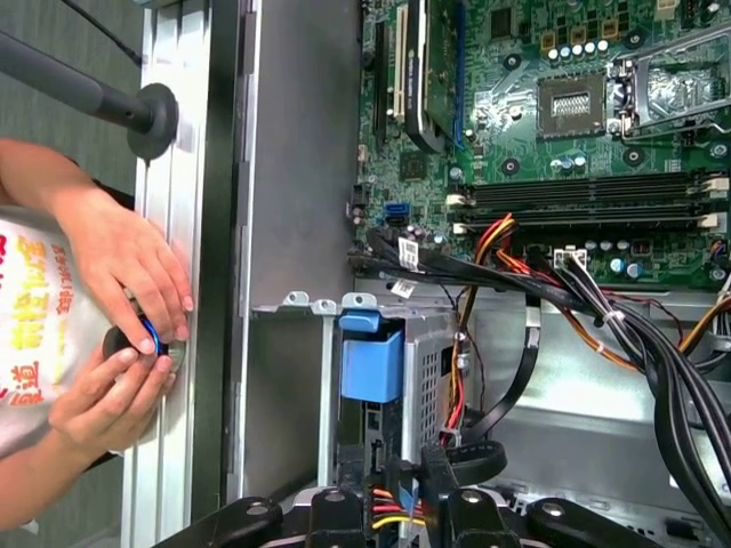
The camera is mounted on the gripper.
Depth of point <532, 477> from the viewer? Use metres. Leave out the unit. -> 0.315
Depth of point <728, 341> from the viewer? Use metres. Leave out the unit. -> 0.234
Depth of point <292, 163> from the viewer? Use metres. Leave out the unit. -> 0.288
